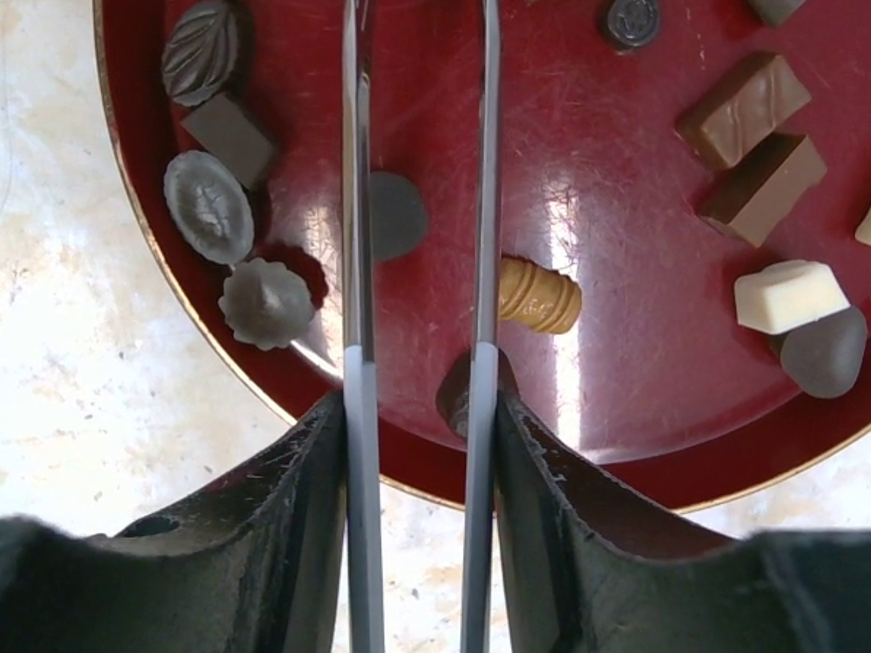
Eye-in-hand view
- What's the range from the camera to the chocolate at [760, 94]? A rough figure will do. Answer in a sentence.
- In this image, the depth of the chocolate at [760, 94] is roughly 0.20 m.
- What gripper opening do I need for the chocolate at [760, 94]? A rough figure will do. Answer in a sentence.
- The span of the chocolate at [760, 94] from edge to edge is 0.02 m.
